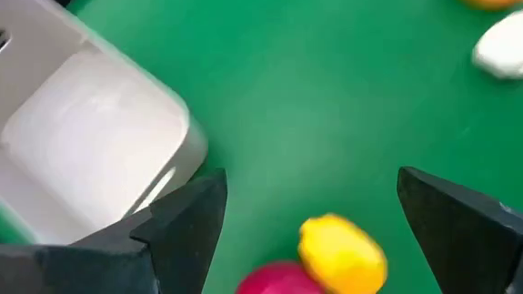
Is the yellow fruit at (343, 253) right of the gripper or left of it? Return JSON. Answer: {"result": "right"}
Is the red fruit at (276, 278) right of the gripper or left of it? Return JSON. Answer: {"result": "left"}
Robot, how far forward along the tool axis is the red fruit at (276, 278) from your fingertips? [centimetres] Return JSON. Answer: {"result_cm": 6}
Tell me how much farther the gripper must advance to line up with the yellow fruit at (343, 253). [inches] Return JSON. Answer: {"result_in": 3}
